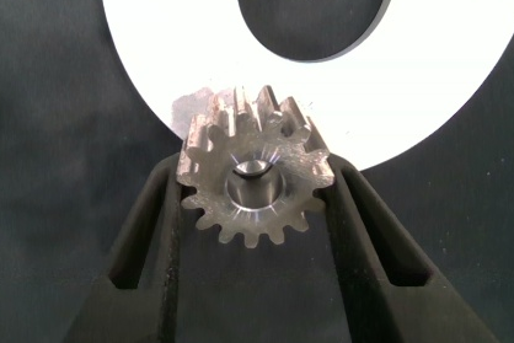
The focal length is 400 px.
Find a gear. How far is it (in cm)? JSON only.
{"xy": [252, 165], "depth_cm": 11.3}
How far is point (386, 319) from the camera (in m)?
0.073
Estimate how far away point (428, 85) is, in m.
0.137
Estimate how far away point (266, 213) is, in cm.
11.2
